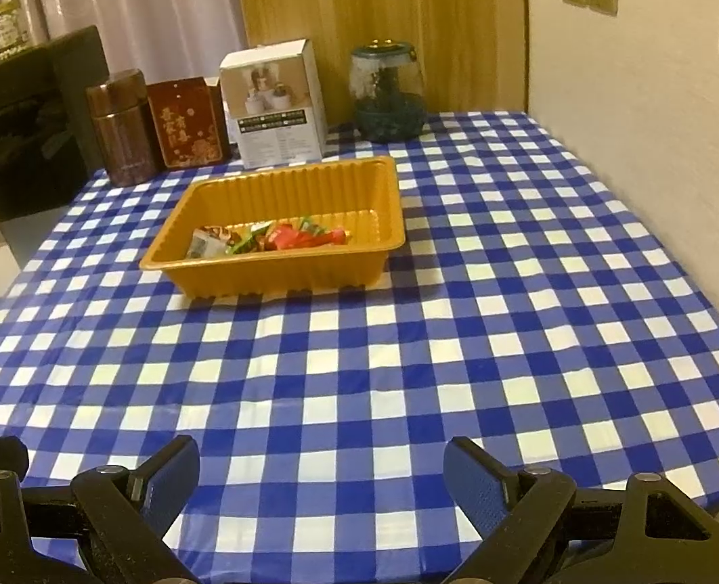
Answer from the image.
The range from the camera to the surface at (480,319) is nineteen inches.
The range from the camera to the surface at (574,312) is eighteen inches.
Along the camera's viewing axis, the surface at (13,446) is six inches out.
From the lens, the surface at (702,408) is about fourteen inches away.
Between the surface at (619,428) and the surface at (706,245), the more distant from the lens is the surface at (706,245).
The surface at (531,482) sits four inches from the camera.
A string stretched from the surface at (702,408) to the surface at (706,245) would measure eight inches.
